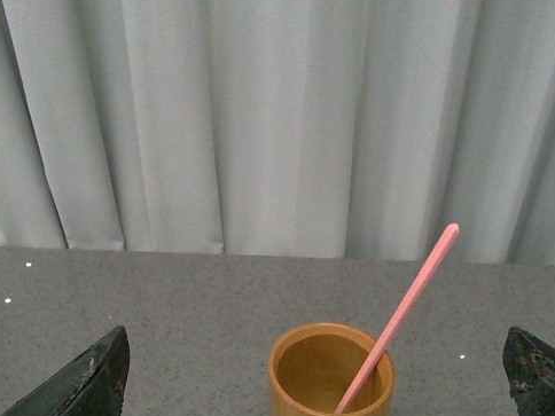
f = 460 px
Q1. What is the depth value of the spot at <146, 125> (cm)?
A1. Somewhere near 53.9 cm.

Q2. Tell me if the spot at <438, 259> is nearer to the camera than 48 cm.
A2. Yes.

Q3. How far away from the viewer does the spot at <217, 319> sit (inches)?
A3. 20.2 in or so.

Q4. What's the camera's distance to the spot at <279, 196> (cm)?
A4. Somewhere near 59.8 cm.

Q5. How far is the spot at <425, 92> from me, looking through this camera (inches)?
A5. Roughly 21.3 in.

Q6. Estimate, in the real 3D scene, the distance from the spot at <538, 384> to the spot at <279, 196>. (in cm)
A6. It comes to 51.5 cm.

